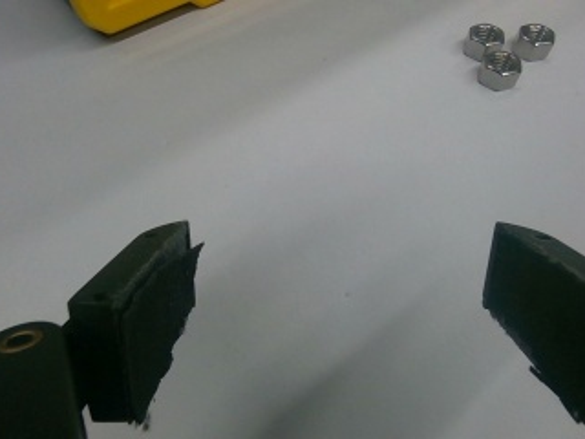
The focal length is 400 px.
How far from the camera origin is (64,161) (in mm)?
220

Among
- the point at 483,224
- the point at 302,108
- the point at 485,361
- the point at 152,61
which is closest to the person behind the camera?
the point at 485,361

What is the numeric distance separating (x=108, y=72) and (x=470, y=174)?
22.8 centimetres

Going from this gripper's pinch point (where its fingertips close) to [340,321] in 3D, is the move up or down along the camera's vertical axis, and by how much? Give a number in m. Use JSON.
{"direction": "down", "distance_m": 0.035}

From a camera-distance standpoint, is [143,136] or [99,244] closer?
[99,244]

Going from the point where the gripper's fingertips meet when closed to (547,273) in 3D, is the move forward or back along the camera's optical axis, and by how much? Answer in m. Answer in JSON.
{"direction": "back", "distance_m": 0.038}

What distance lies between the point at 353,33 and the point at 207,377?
23.0 cm

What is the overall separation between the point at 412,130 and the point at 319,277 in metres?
0.102

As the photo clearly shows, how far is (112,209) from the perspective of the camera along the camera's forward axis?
202mm

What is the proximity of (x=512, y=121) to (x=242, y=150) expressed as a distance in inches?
6.02

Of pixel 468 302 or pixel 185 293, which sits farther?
pixel 468 302

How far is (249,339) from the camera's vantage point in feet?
0.541

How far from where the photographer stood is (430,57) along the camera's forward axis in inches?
9.85

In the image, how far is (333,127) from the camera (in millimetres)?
223

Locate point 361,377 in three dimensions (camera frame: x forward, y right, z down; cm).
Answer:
(15.4, 2.7, 6.2)

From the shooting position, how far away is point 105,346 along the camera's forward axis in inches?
2.61

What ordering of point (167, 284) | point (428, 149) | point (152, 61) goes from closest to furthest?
point (167, 284), point (428, 149), point (152, 61)

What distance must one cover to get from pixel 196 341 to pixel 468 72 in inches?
8.63

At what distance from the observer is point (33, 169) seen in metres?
0.218

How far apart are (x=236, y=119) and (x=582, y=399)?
203 mm

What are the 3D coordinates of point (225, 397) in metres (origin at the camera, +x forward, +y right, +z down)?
(0.153, -0.026, 0.069)

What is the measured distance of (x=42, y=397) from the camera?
0.051 meters

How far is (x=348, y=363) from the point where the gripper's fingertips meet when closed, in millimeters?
67

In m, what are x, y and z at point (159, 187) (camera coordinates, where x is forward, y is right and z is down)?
(0.208, -0.068, -0.017)

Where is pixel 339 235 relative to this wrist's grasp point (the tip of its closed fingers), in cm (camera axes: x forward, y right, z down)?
(7.5, 0.9, 0.0)

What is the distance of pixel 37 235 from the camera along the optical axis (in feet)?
0.646

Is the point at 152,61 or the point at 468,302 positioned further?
the point at 152,61
